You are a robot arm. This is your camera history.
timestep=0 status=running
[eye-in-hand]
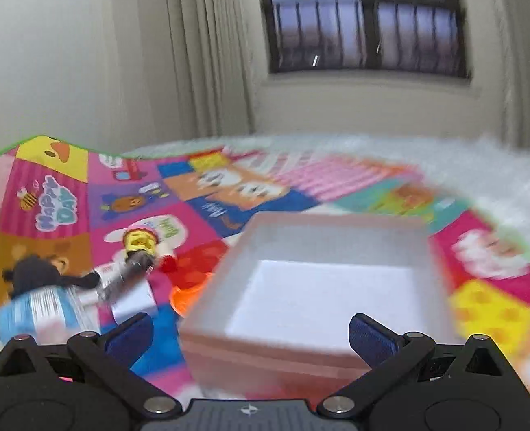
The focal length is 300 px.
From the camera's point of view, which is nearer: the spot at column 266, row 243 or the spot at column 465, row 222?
spot at column 266, row 243

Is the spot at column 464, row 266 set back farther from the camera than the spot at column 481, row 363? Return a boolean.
true

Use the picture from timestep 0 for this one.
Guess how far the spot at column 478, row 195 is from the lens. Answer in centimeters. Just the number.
50

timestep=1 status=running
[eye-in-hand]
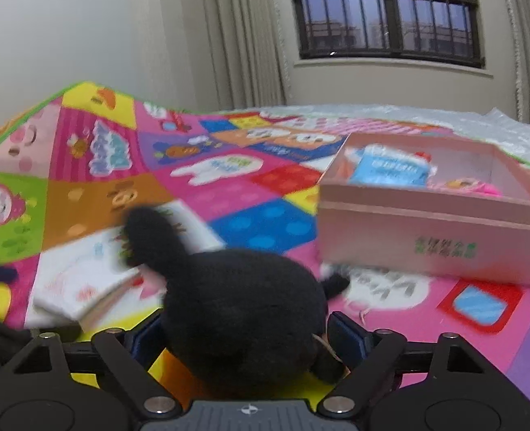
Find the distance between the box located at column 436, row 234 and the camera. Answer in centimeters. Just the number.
19

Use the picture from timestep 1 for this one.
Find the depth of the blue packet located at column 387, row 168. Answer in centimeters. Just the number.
24

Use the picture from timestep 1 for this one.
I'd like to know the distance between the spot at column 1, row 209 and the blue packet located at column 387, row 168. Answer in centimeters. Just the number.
51

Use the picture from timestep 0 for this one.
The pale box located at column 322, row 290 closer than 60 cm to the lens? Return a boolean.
true

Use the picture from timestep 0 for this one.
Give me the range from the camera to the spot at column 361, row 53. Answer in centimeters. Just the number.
179

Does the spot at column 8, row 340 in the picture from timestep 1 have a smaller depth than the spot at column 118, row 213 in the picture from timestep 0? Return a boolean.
true

